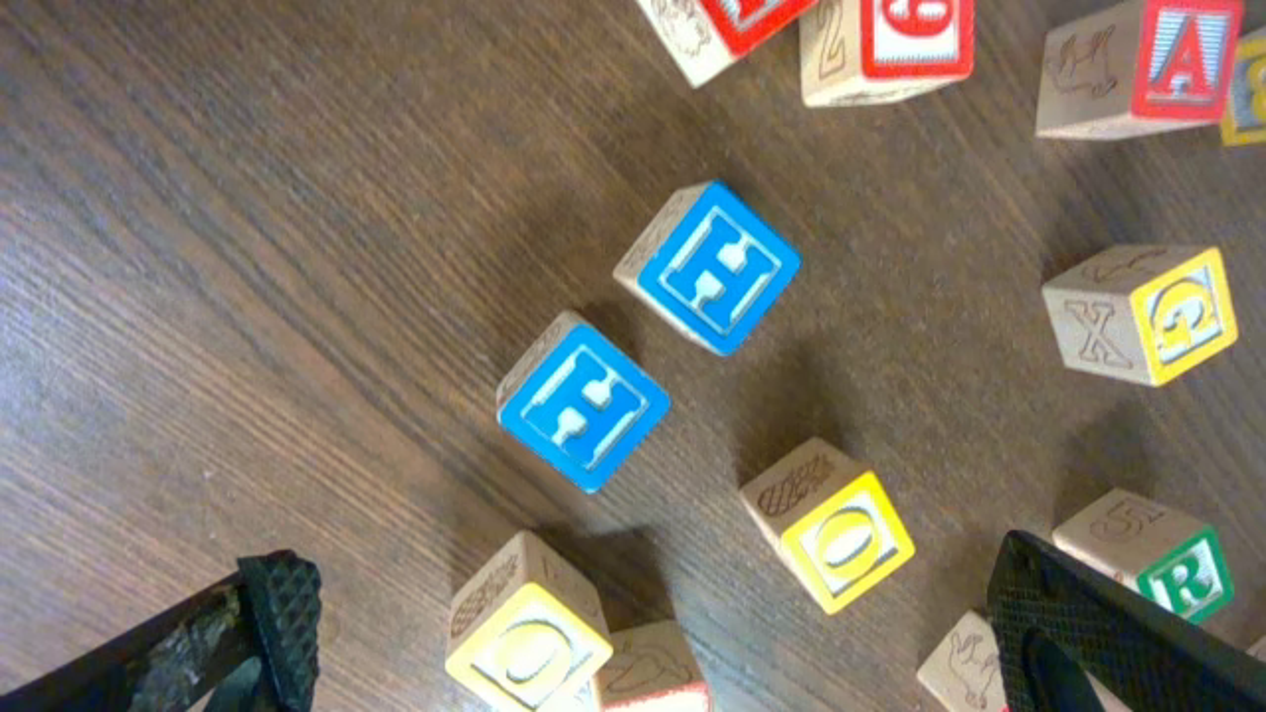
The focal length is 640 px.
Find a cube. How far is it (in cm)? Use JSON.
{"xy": [1140, 309], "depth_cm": 17.5}
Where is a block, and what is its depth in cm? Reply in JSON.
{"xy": [709, 266], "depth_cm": 14.9}
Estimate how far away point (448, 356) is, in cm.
17.0
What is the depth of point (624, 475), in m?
0.19
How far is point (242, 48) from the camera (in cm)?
14.8
